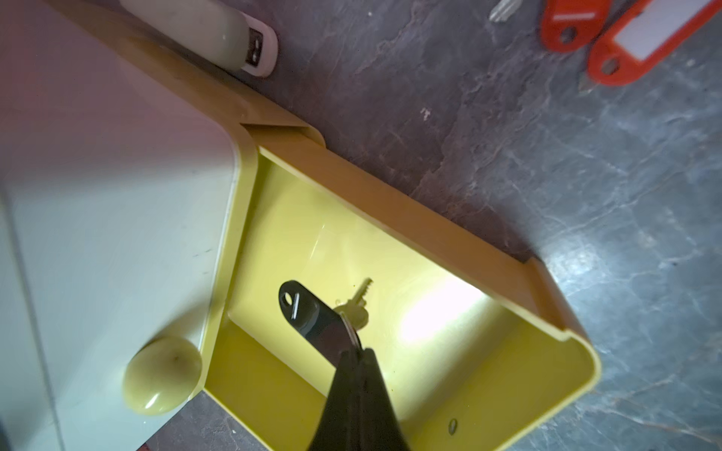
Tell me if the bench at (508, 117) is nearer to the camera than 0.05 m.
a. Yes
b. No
b.
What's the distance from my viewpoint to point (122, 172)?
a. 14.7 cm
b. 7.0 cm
b.
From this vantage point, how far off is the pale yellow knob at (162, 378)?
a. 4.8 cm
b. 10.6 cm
b.
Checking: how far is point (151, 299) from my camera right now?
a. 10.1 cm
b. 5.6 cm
a.
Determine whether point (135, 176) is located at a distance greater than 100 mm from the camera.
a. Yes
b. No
b.
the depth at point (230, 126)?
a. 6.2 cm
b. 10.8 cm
b.
